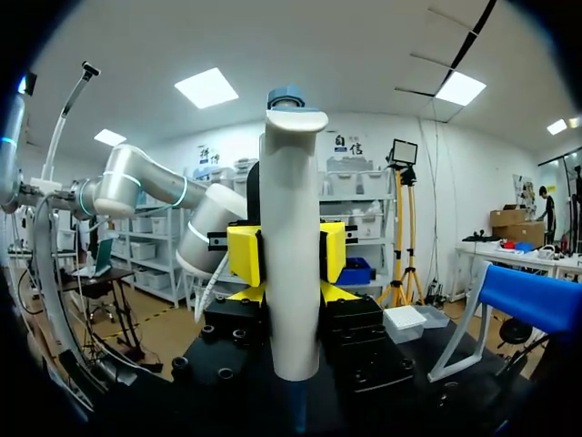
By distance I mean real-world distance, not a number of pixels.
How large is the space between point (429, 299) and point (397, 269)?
43.45 inches

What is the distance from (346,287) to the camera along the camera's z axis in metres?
1.635

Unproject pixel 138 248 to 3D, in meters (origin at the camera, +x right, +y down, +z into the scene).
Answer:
(-2.341, 0.543, 2.131)

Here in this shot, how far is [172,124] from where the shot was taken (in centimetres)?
232.0

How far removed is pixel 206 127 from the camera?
2.614m

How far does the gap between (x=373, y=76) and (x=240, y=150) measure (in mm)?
1975

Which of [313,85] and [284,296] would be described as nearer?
[284,296]

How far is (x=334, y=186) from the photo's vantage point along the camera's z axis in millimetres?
1812

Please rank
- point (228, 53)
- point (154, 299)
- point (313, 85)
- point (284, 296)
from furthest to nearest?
point (154, 299)
point (313, 85)
point (228, 53)
point (284, 296)

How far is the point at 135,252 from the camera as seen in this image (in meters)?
2.146

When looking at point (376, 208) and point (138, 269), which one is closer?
point (376, 208)

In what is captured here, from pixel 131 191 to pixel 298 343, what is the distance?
1.640 ft

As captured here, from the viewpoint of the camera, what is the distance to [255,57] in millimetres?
1365

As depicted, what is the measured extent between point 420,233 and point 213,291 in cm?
264.3

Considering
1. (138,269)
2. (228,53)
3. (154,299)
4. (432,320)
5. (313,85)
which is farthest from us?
(138,269)

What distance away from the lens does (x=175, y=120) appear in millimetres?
2238

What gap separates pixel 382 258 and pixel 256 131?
7.756ft

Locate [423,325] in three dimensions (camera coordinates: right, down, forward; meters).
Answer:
(0.372, 0.327, 0.391)

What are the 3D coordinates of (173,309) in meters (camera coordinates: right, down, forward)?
(-1.565, 1.238, 1.872)

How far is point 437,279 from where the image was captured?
196.7cm

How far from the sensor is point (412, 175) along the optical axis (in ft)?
5.426

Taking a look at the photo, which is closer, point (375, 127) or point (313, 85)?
point (313, 85)

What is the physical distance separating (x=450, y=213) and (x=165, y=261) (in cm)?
423.1
